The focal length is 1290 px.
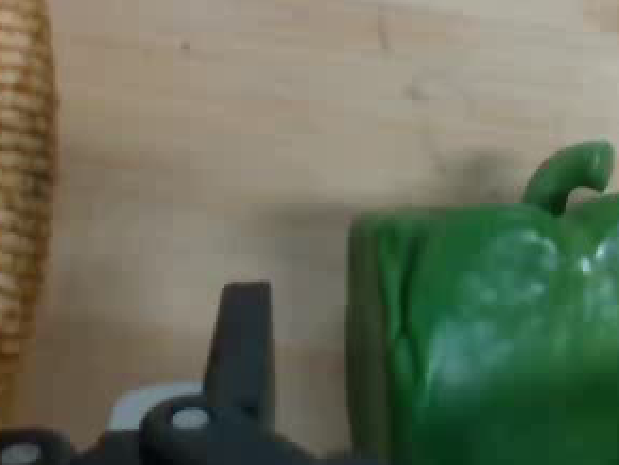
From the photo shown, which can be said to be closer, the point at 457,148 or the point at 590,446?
the point at 590,446

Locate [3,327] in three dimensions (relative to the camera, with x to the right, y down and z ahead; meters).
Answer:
(-0.044, 0.014, 0.188)

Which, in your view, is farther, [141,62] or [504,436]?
[141,62]

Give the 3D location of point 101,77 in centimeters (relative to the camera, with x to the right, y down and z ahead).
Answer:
(-4.3, -3.2, 27.0)

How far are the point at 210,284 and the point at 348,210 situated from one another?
3.2 cm

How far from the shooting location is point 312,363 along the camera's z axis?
26.3 centimetres

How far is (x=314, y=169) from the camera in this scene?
26.6 centimetres

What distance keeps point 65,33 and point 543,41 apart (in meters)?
0.100

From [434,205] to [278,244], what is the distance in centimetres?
3.3

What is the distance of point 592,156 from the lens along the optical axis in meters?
0.228

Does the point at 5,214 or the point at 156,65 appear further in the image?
the point at 156,65

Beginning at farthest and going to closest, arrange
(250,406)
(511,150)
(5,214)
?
(511,150), (5,214), (250,406)

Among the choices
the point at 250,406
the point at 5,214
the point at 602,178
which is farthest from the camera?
the point at 602,178

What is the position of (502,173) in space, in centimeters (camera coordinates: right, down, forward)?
(4.0, -1.2, 26.5)

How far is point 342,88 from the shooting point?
0.268 meters

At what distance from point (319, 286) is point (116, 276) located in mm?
42

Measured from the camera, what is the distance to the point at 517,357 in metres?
0.196

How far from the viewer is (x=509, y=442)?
0.637 feet

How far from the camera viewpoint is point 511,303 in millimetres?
196

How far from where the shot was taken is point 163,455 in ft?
0.434

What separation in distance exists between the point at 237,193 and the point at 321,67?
0.032 m

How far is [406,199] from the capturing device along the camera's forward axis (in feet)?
0.871

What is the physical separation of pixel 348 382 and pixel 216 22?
8.0 cm
